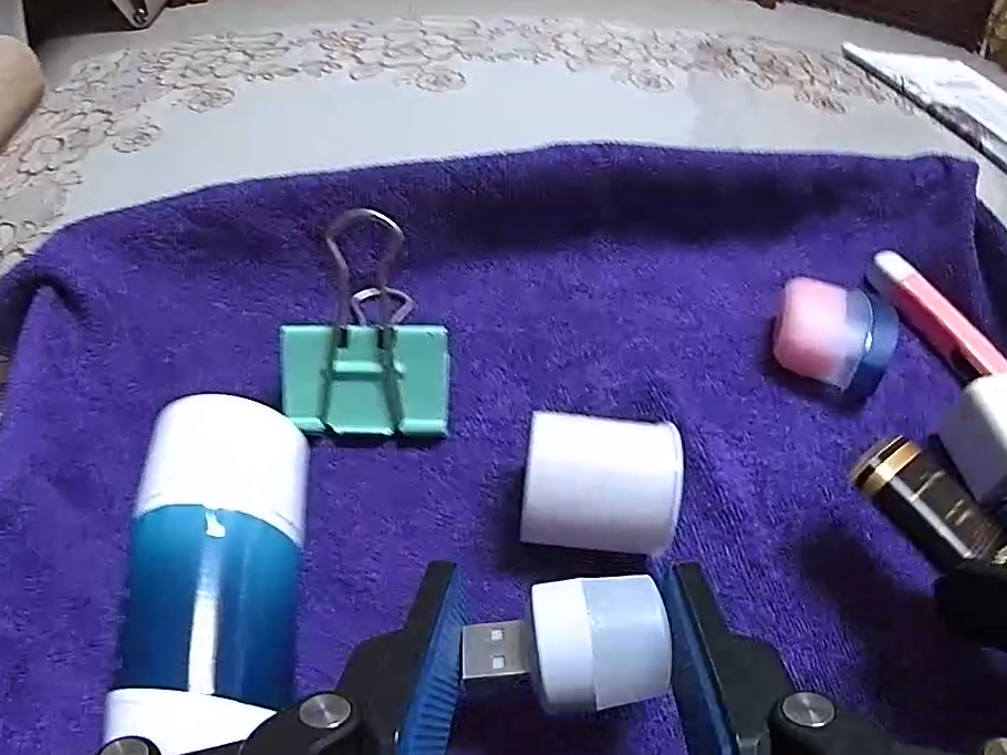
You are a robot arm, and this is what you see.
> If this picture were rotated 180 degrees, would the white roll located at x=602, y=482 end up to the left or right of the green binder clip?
Left.
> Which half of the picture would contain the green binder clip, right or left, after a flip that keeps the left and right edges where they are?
Left.
